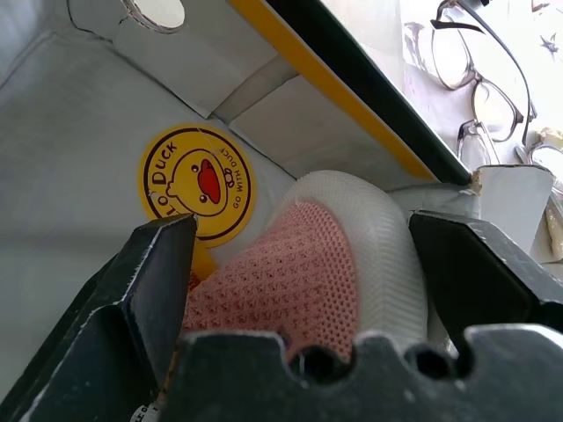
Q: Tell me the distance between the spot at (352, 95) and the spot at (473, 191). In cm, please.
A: Roughly 4.6 cm.
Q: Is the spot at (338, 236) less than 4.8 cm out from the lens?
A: No.
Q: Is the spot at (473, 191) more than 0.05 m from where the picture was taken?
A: Yes.
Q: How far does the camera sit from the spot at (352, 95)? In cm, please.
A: Estimated at 9.7 cm.
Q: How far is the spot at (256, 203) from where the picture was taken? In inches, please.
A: 5.4 in, roughly.
